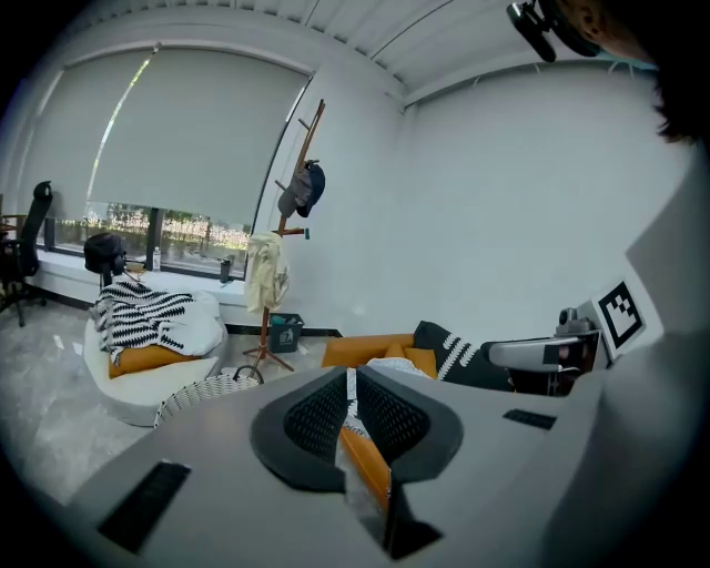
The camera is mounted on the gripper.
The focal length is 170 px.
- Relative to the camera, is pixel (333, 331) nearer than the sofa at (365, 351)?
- No.
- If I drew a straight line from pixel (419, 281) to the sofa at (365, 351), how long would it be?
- Close to 66 cm.
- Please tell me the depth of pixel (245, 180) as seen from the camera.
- Looks like 111 cm.
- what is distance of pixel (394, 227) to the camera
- About 138 cm from the camera.
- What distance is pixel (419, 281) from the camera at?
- It's about 113 cm away.
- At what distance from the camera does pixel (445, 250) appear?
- It's roughly 101 cm from the lens.
